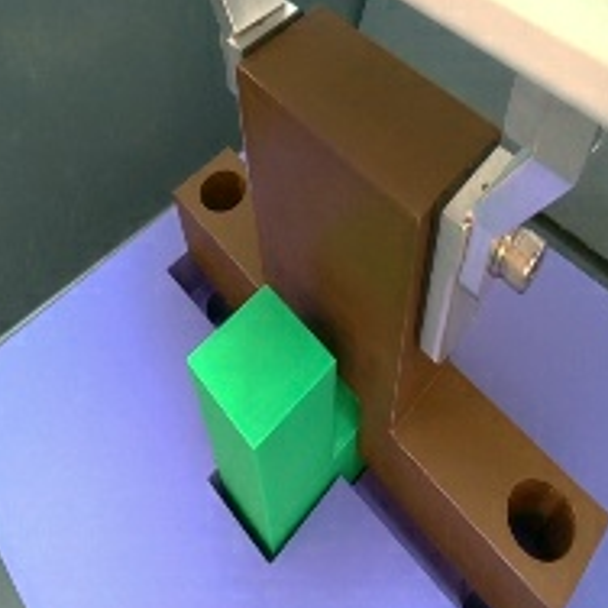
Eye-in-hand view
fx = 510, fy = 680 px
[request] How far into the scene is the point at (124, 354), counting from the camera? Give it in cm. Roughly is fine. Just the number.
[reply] 21
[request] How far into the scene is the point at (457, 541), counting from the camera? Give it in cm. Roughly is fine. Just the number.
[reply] 16
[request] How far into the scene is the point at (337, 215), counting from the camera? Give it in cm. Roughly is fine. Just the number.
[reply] 12
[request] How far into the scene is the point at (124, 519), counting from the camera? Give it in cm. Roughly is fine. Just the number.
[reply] 17
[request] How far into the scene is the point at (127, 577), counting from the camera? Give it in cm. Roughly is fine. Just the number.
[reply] 16
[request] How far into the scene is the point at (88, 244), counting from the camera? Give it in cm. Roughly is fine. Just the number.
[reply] 31
